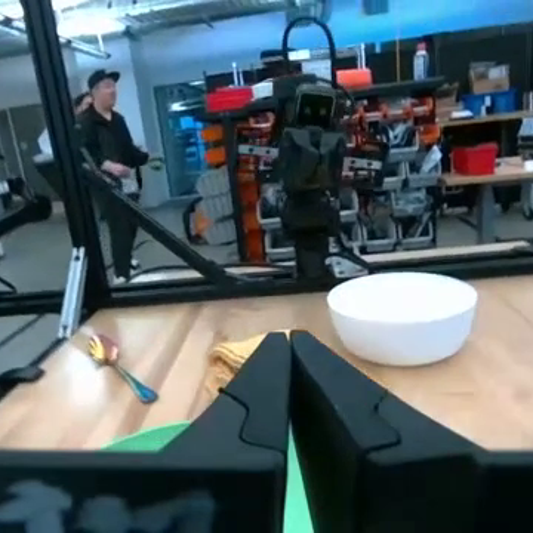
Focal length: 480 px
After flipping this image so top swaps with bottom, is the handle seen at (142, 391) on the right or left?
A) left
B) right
A)
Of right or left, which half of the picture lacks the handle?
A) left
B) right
B)
